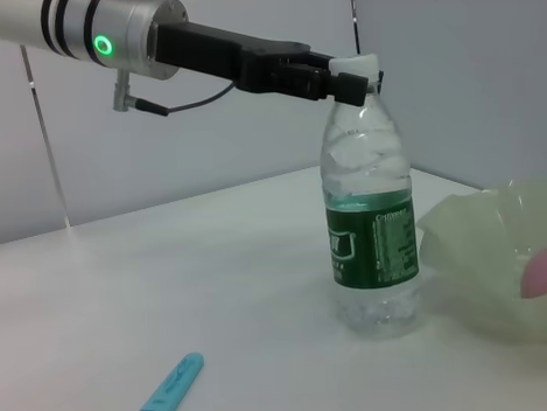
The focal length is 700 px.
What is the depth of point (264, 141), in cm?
90.2
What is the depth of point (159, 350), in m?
0.499
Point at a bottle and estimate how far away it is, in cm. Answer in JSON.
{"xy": [365, 167], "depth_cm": 47.2}
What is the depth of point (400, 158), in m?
0.483
